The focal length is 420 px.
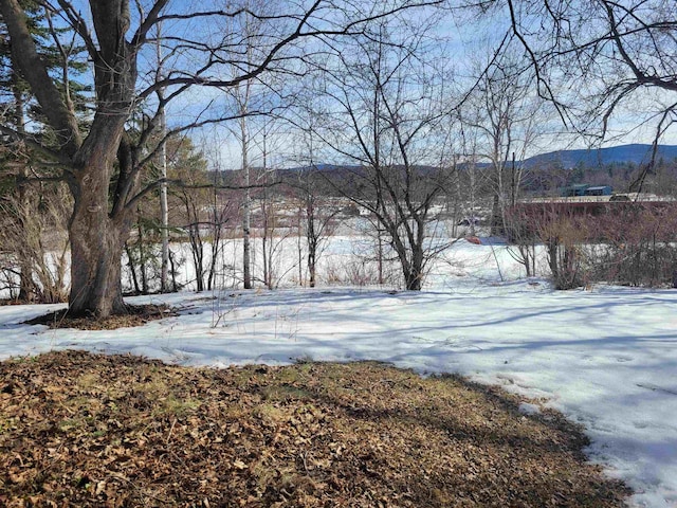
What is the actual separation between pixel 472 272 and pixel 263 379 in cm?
1674

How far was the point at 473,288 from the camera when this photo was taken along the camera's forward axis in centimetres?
1311

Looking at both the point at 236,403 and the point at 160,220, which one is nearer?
the point at 236,403

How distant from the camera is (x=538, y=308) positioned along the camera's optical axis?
6469 mm

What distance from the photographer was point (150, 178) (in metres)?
13.1

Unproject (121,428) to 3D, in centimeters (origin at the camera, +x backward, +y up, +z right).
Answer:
(-226, -93, -116)

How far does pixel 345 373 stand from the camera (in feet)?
11.6

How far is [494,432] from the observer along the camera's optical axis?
2.72 meters

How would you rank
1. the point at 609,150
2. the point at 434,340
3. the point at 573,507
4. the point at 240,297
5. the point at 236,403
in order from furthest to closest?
the point at 240,297, the point at 609,150, the point at 434,340, the point at 236,403, the point at 573,507

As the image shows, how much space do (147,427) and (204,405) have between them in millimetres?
392

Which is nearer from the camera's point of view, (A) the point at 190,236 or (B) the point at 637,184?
(B) the point at 637,184

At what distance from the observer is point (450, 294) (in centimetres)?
816

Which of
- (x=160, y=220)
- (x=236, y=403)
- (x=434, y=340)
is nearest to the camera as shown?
(x=236, y=403)

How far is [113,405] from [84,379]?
0.56m

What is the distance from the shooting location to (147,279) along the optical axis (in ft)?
50.1

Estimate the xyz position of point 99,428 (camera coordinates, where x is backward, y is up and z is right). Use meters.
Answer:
(-2.23, -0.92, -1.26)

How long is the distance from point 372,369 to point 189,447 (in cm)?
186

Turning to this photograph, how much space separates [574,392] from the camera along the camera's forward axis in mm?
3268

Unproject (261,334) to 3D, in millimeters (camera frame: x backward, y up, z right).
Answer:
(-4633, -885, -839)

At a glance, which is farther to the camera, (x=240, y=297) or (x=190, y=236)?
(x=190, y=236)

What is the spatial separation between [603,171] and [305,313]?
566cm

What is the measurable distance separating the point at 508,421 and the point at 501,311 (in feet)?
11.7

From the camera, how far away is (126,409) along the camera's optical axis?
2488 mm
